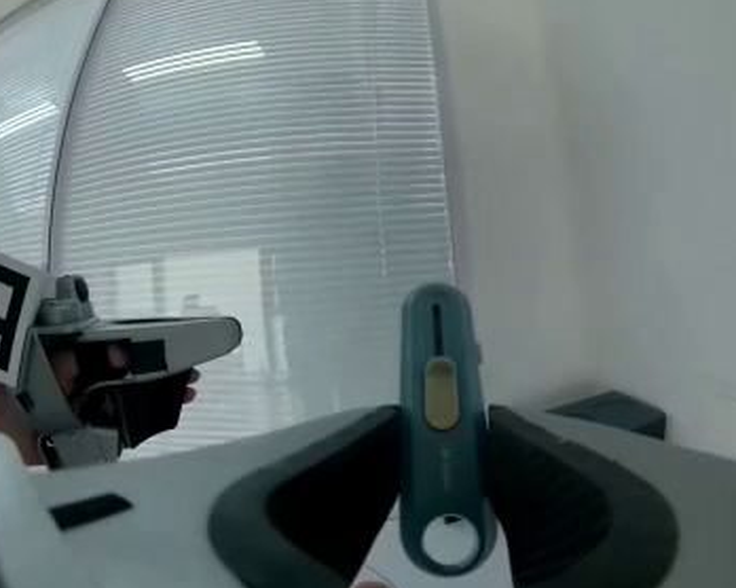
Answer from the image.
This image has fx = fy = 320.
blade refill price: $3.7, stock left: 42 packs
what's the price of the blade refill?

the blade refill costs $3.7.

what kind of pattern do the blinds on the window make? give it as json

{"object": "window blinds", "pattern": "thin horizontal stripes"}

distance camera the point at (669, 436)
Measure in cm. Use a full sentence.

The point at (669, 436) sits 36.9 centimetres from the camera.

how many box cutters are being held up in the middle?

just one

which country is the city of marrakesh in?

morocco

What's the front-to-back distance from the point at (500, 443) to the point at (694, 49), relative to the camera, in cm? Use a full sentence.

The distance from the camera to the point at (694, 49) exceeds that to the point at (500, 443) by 11.7 centimetres.

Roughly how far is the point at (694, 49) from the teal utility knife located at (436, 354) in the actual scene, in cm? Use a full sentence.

Measured point to point, the point at (694, 49) and the teal utility knife located at (436, 354) are 54.0 centimetres apart.

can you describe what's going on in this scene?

a gripper with dark jaws is holding a teal tool with a yellowish slider upright over a pale surface. on the left, someone's hand is working another gripper-like device. behind them there's a big window with blinds and a plain white wall.

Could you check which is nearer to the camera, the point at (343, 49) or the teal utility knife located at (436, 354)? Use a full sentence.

Of the teal utility knife located at (436, 354) and the point at (343, 49), the one nearer the lens is the teal utility knife located at (436, 354).

